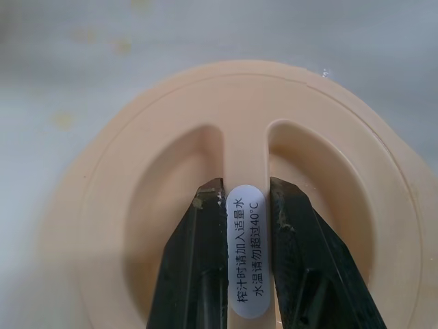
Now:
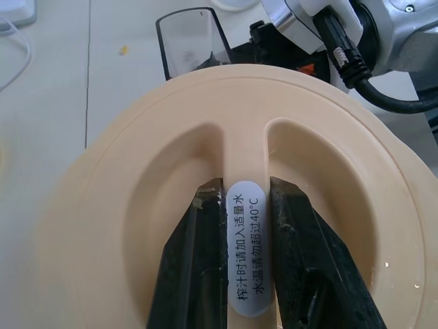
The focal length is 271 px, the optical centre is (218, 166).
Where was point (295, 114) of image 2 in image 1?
moved
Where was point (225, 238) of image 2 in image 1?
on the gripper
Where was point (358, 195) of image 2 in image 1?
moved
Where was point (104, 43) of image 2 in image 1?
out of view
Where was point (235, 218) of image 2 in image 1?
moved
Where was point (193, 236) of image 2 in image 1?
on the gripper
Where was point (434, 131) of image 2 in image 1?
out of view
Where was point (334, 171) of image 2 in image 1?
moved
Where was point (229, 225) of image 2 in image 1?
moved
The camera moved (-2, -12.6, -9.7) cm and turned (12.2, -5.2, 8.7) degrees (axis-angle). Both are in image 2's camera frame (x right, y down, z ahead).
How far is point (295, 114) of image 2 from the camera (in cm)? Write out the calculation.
In image 1: it moved, so can't triangulate
Depth by eye ≈ 10.2 cm
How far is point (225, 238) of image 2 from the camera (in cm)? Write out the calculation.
In image 1: it moves with the camera, so can't triangulate
Depth by eye ≈ 6.7 cm
